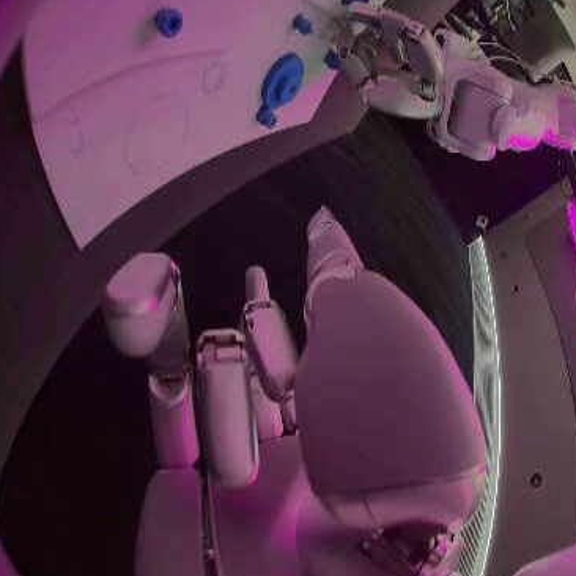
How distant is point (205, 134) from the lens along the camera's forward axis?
0.196m

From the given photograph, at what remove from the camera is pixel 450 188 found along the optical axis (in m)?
2.057

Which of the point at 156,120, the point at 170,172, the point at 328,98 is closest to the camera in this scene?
the point at 156,120

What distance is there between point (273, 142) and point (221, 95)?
7.21 inches

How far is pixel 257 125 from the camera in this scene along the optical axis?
0.258 m

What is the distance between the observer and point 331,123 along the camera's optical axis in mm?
476

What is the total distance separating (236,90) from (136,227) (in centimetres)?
15.7

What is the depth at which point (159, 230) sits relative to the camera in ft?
0.818

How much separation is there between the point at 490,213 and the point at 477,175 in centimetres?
44.6

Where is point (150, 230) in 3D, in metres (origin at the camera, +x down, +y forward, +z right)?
(-0.058, 0.231, -0.170)

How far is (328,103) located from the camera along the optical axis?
1.222 ft

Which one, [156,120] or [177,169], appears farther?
[177,169]

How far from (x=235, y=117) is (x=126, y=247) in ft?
0.556

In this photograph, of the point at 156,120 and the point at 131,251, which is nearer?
the point at 156,120

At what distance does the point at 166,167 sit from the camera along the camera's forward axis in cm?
18.2

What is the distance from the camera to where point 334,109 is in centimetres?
41.8

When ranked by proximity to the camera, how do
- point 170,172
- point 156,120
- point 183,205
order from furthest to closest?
point 183,205
point 170,172
point 156,120

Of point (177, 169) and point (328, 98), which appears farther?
point (328, 98)

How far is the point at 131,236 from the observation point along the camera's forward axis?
8.10 inches

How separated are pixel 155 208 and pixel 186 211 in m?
0.062

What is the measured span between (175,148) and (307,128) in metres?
0.314

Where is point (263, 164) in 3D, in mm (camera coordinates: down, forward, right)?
(-186, 378, -49)

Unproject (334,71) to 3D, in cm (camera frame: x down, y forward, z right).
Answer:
(-28.9, 28.1, 6.6)
